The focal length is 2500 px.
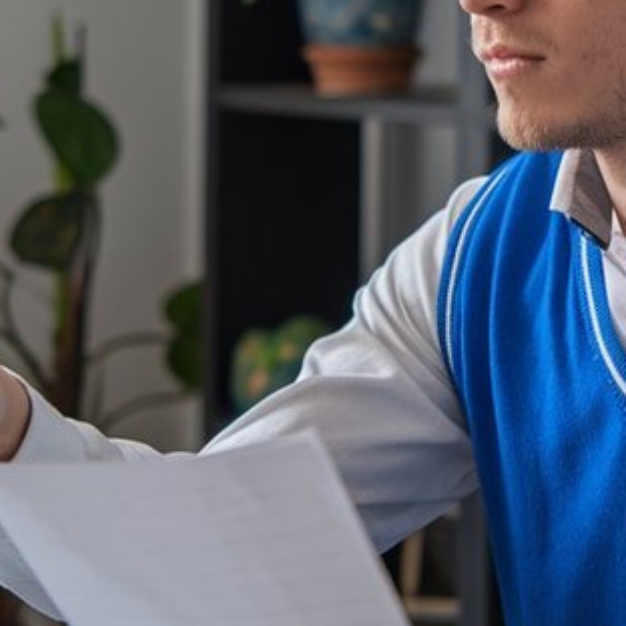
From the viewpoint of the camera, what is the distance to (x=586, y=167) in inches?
68.5

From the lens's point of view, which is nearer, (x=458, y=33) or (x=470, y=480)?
(x=470, y=480)

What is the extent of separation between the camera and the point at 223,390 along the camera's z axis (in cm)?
369

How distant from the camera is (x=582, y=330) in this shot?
1709 mm

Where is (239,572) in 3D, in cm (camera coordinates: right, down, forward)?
(-3, 10, 97)

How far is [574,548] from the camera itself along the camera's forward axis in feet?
5.54

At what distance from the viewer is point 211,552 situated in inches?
38.5

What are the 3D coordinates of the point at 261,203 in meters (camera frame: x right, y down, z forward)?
(-0.08, -0.16, 3.68)

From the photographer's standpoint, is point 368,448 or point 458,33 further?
point 458,33

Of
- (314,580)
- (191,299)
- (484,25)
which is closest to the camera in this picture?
(314,580)

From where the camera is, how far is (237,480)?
3.12 feet

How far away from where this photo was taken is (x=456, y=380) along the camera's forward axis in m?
1.82

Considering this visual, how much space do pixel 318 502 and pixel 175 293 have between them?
113 inches

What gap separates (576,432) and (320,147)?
2.07 meters

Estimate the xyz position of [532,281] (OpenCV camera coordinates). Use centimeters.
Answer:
(16, -2, 177)

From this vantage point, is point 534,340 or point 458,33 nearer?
point 534,340

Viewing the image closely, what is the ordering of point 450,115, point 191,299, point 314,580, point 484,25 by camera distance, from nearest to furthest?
point 314,580 → point 484,25 → point 450,115 → point 191,299

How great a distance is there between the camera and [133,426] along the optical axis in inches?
156

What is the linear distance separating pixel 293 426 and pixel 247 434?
1.7 inches

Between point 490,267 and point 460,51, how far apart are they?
1400mm

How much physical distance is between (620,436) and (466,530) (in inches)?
59.2

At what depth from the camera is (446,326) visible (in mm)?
1818

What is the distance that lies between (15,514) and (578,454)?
0.73 m
